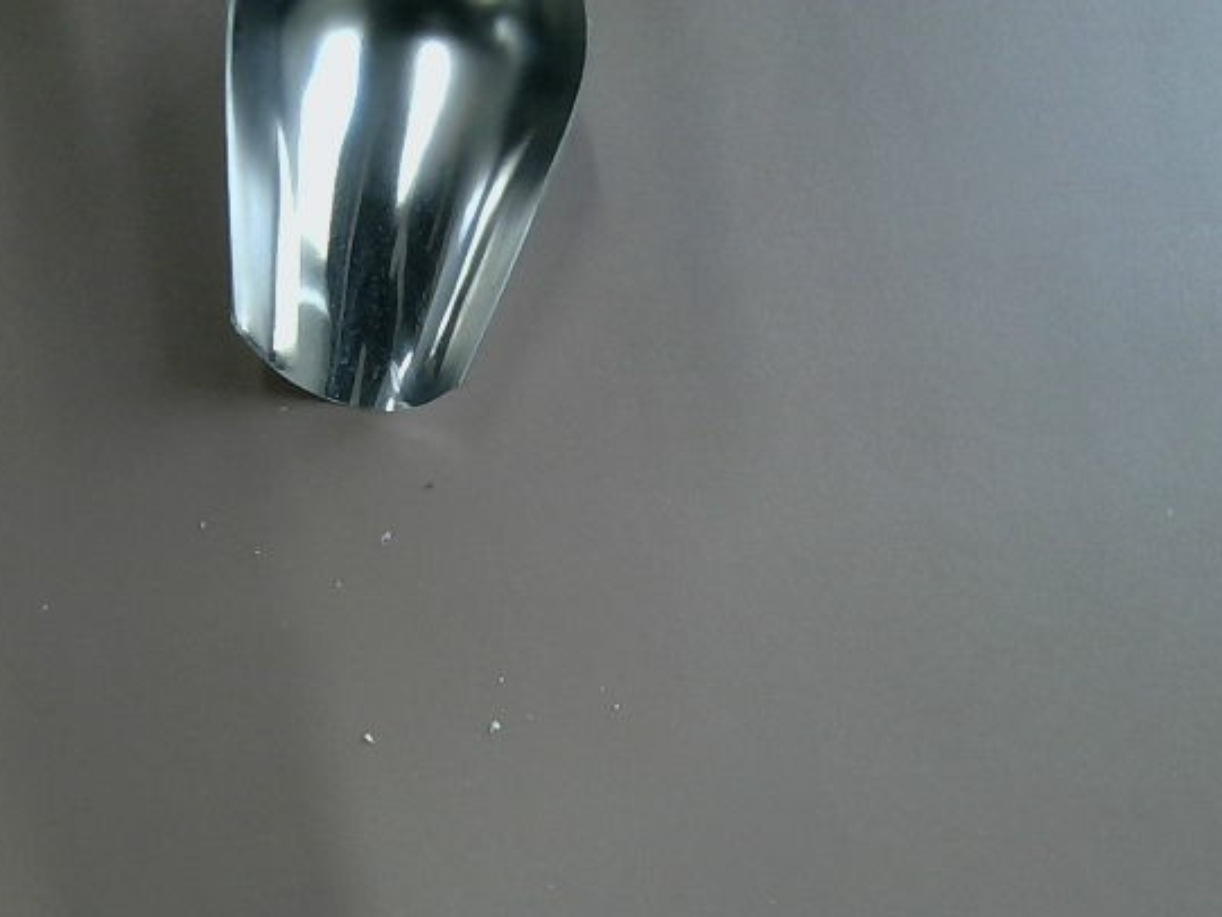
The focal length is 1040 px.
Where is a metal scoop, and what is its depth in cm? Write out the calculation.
Pixel: (396, 125)
Opposite edges: (231, 205), (536, 205)
Apparent span = 536 - 231 = 305 px
Real span ≈ 8.6 cm
Distance = focal length × real span / apparent span = 1040 × 8.6 / 305 = 29.3 cm
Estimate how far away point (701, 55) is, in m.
0.320
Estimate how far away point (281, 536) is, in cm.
32.2
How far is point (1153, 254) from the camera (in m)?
0.325
